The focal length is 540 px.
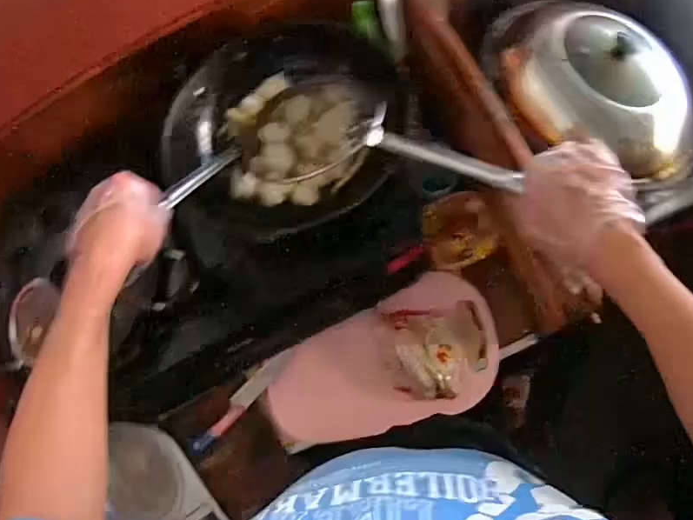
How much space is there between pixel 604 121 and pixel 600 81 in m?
0.085

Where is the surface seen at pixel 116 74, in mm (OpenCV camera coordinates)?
(-323, -270, 678)

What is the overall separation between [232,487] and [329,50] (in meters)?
0.637

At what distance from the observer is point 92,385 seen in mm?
405

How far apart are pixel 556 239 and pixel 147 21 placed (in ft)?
1.945

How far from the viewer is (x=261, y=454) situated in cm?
73.8

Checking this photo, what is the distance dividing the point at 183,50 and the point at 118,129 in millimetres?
144

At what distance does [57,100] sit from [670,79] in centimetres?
84.9

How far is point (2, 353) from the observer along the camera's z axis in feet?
2.169

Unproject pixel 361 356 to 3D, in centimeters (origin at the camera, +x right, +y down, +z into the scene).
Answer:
(2.2, 13.8, 76.0)

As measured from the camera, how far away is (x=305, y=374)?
0.760m

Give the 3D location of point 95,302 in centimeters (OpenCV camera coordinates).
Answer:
(-21.4, 3.1, 42.1)

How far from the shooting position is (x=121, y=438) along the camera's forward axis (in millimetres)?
685

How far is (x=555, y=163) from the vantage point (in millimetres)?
444

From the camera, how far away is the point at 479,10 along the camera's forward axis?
64.9 cm

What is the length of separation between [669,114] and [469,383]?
481 mm

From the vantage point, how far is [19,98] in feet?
2.129

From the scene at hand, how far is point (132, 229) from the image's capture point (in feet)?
1.506
